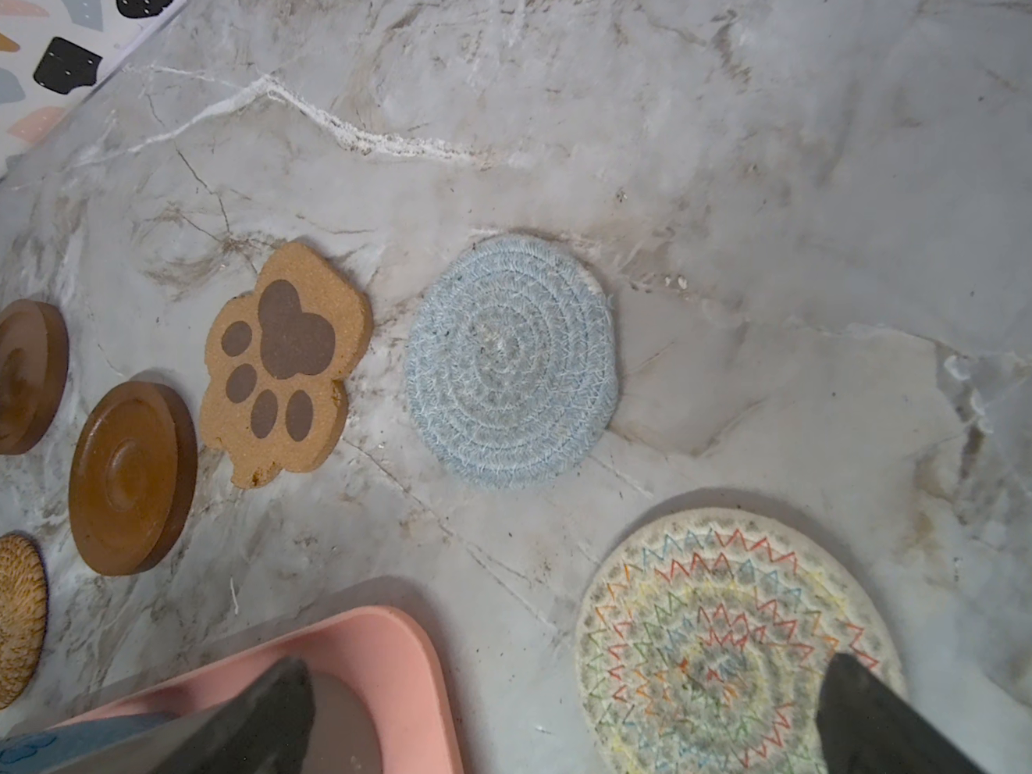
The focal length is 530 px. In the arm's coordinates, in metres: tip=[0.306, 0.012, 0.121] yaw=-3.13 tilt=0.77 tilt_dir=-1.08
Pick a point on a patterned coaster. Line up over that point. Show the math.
Patterned coaster: at (720, 674)
Spot straight below the gripper: (686, 595)
Error right in the image ≈ 0.010 m
Error up in the image ≈ -0.024 m
Image right, in the arm's axes = (cos(yaw), sin(yaw)) = (cos(-3.13), sin(-3.13)) = (-1.000, -0.012)
Image up, in the arm's axes = (-sin(yaw), cos(yaw)) = (0.012, -1.000)
Move = error right · image right + error up · image up = 0.010 · (-1.000, -0.012) + (-0.024) · (0.012, -1.000) = (-0.010, 0.024) m
Target = tip + move = (0.306, 0.012) + (-0.010, 0.024) = (0.296, 0.036) m
Length of the move = √((-0.010)² + 0.024²) = 0.026 m
Lined up before the move (within 0.02 m)? 0.026 ≥ 0.02, so no
